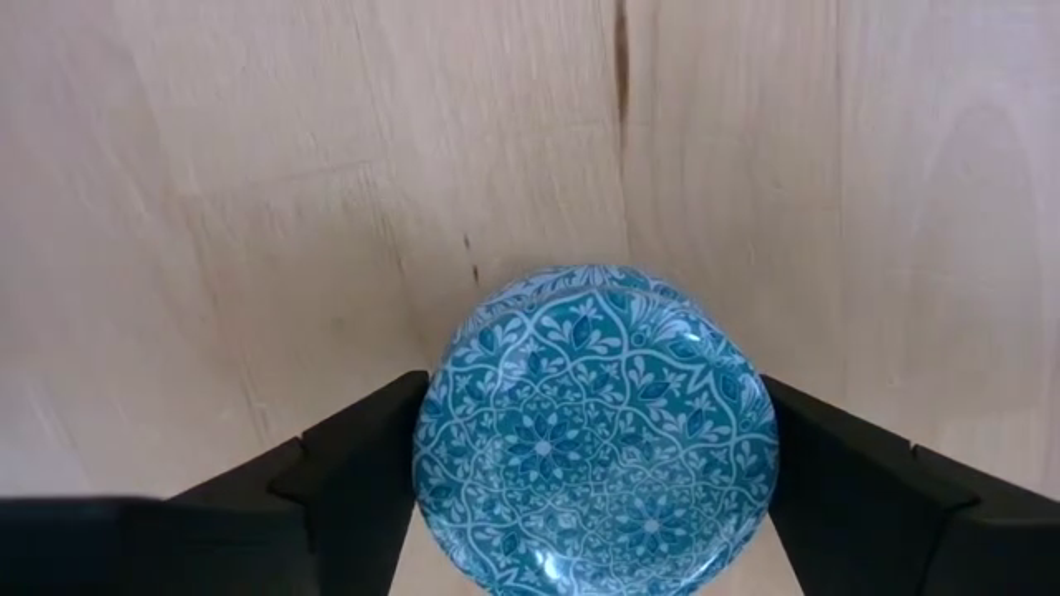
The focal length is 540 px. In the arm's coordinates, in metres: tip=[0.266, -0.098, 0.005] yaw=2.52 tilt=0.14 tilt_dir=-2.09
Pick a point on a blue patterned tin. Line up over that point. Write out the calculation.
Blue patterned tin: at (598, 429)
Where the gripper would land: (584, 396)
Offset right in the image ≈ 0.000 m
Offset up in the image ≈ 0.005 m (measured parallel to the ground, though from here the point appears below the landing spot)
Image right, in the arm's axes = (cos(yaw), sin(yaw)) = (cos(2.52), sin(2.52)) = (-0.813, 0.582)
Image up, in the arm's axes = (-sin(yaw), cos(yaw)) = (-0.582, -0.813)
Move = offset right * image right + offset up * image up = 0.000 * (-0.813, 0.582) + 0.005 * (-0.582, -0.813) = (-0.003, -0.004) m
Goal = tip + move = (0.266, -0.098) + (-0.003, -0.004) = (0.263, -0.102) m
Distance to move = sqrt((-0.003)^2 + (-0.004)^2) = 0.005 m
Lined up to begin with (within 0.02 m)? 0.005 < 0.02, so yes
